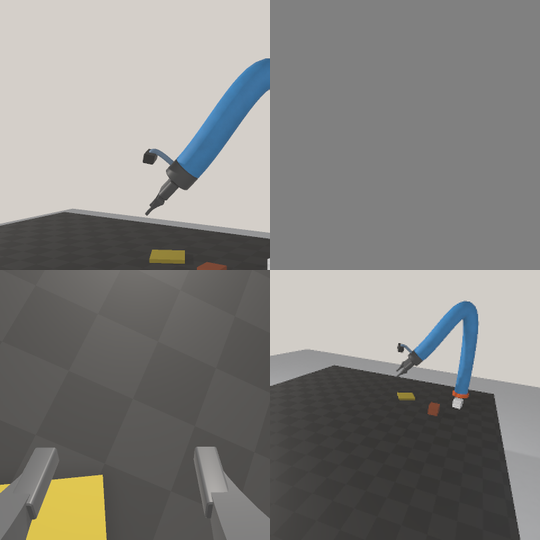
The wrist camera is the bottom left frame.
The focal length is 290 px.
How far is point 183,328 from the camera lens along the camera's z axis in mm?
258

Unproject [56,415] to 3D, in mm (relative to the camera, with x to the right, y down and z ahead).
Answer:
(-60, 8, 230)

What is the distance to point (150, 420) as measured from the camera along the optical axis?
23.7 centimetres

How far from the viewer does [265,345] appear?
26.5 centimetres

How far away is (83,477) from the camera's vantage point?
213 millimetres

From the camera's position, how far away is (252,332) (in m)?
0.266

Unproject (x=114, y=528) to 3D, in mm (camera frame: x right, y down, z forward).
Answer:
(-15, 92, 217)

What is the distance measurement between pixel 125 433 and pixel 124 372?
51 mm

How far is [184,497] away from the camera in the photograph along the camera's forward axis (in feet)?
0.745

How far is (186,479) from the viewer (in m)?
0.230

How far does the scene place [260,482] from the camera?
0.777 ft

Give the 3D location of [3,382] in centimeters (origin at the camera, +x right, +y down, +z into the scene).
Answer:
(-10.1, -1.7, 23.0)

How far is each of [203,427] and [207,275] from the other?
14.6cm

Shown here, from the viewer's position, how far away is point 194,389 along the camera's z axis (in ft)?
0.811
